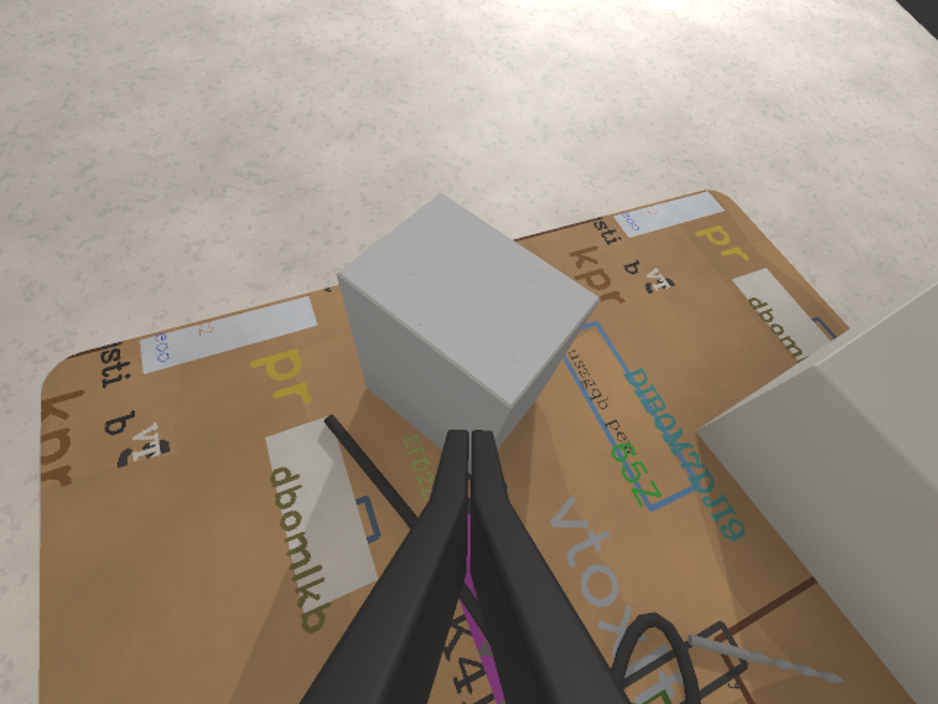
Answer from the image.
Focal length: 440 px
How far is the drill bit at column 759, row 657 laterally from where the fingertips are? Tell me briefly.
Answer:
4.7 in right.
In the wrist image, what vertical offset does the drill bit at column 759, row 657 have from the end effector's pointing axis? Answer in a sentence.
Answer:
Nudge it 4.5 in down.
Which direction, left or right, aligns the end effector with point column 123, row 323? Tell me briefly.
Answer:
Left, no doubt.
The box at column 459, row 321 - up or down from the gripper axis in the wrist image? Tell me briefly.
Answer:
Direction: up.
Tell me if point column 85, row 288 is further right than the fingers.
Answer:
no
